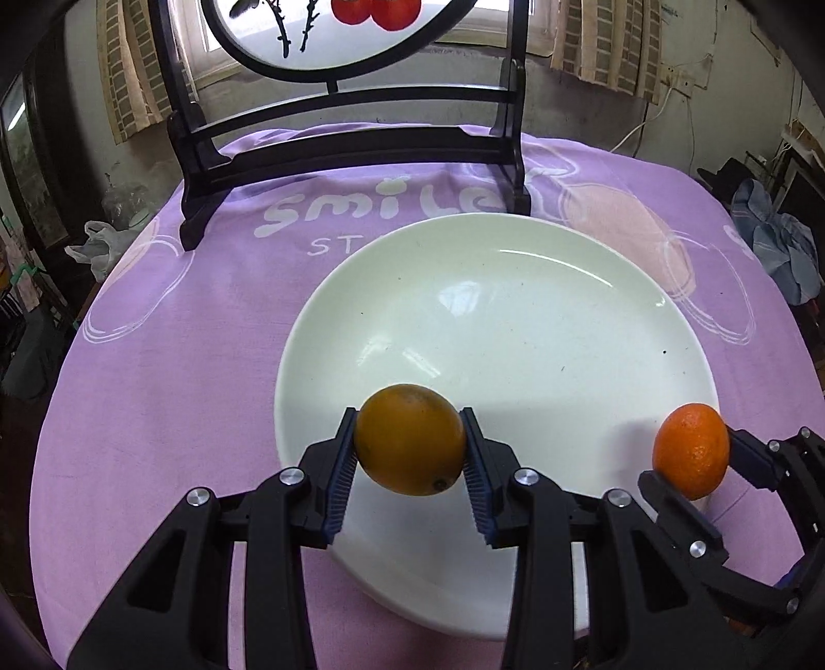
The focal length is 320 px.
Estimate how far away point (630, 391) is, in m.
0.159
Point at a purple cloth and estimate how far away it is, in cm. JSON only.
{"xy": [161, 405], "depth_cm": 16.4}
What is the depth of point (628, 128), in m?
0.650
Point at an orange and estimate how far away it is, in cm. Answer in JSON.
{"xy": [411, 442], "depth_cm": 9.3}
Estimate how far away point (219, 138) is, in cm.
72.2
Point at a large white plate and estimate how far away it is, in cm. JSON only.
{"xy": [522, 319], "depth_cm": 19.2}
